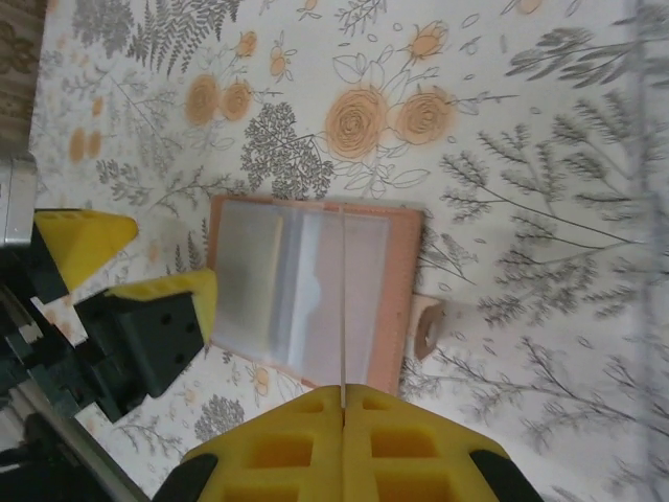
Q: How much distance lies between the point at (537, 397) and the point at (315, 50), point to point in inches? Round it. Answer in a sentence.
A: I'd say 9 in.
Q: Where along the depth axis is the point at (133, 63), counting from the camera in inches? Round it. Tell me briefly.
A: About 15 in.
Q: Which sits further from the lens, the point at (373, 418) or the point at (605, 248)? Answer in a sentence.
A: That's the point at (605, 248).
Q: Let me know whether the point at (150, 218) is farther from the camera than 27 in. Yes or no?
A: no
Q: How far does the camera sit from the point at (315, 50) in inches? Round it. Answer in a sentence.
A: Its depth is about 10 in.
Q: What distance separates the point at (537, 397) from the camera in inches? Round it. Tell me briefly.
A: Roughly 7 in.
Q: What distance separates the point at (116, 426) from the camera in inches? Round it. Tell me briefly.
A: Roughly 14 in from the viewpoint.
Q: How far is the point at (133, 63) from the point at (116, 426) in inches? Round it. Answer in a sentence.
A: I get 13 in.
